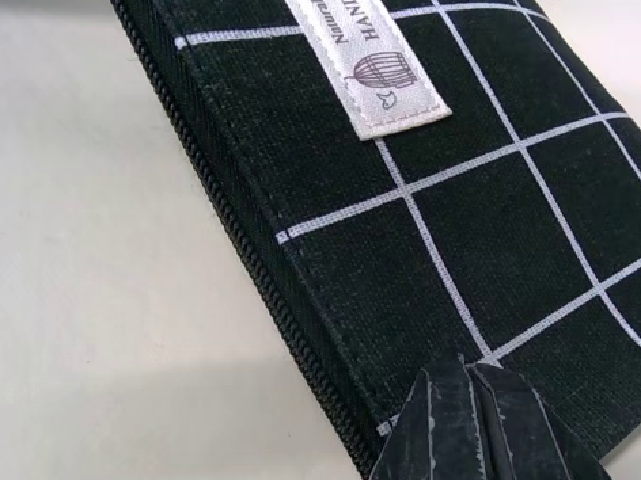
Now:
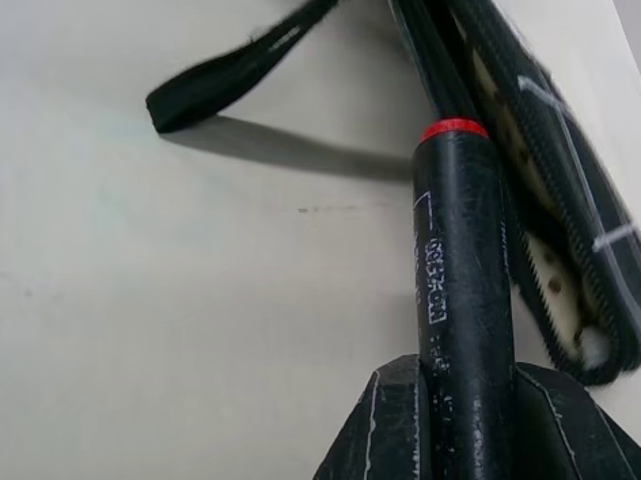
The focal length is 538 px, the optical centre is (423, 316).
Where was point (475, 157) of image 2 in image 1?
moved
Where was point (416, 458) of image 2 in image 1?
on the gripper
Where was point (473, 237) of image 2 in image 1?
moved
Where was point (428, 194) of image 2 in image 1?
moved
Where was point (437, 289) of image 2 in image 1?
moved
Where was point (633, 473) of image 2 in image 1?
on the gripper
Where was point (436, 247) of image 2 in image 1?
moved
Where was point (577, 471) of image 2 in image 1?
on the gripper
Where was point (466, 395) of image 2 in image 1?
moved
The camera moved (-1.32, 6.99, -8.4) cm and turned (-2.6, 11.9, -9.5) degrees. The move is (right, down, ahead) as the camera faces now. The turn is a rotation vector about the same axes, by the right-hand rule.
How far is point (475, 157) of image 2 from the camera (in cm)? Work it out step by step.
In image 1: it moved, so can't triangulate
Estimated depth ~ 11.1 cm
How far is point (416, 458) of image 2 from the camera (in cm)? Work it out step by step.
In image 1: it moves with the camera, so can't triangulate
Estimated depth ~ 6.6 cm
